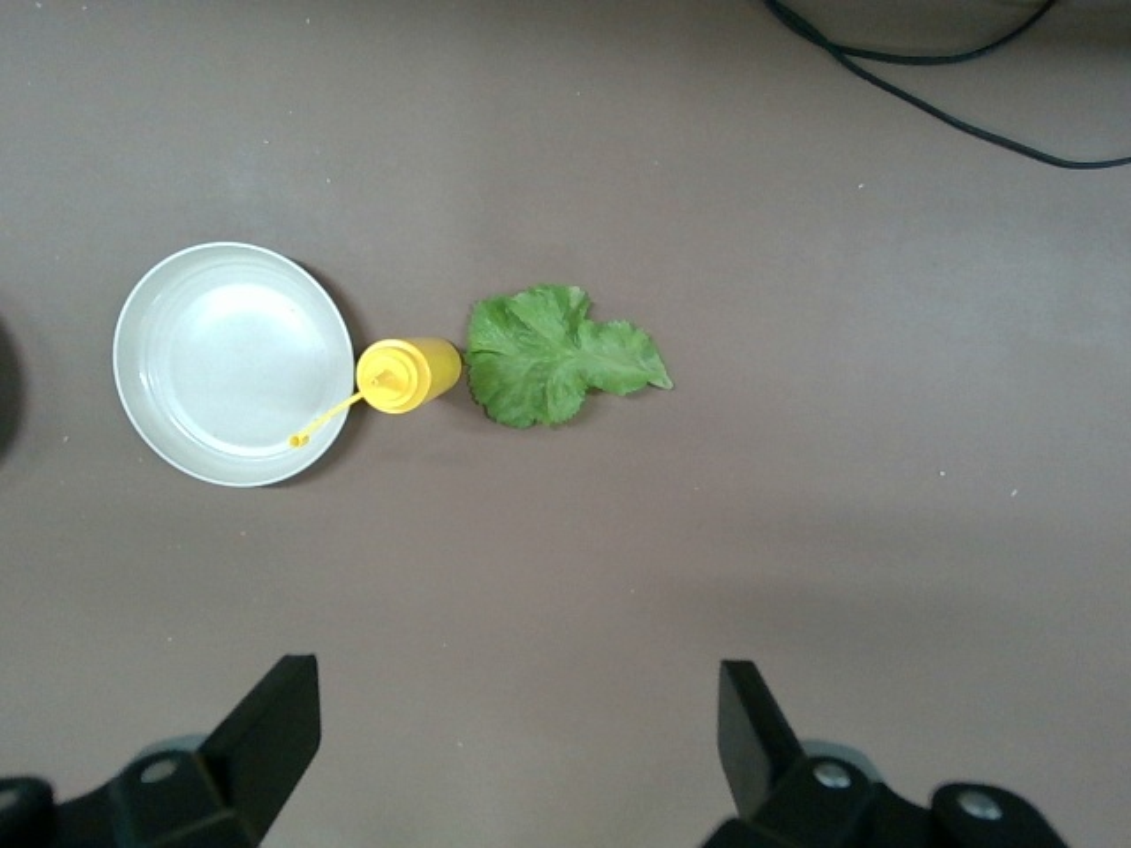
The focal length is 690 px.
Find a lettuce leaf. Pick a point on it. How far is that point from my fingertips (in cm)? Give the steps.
Where the fingertips would meet: at (524, 675), depth ≈ 16.4 cm
Lettuce leaf: at (539, 354), depth ≈ 56.1 cm
Forward = object depth − fingertip depth = 56.1 − 16.4 = 39.7 cm
Right of the fingertips ≈ -1.4 cm
Down from the fingertips ≈ -11.9 cm
Straight-line distance = √(forward² + right² + down²) = √(39.7² + (-1.4)² + (-11.9)²) = 41.5 cm
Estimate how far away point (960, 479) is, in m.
0.577
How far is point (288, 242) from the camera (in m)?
0.562
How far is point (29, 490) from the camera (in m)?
0.595
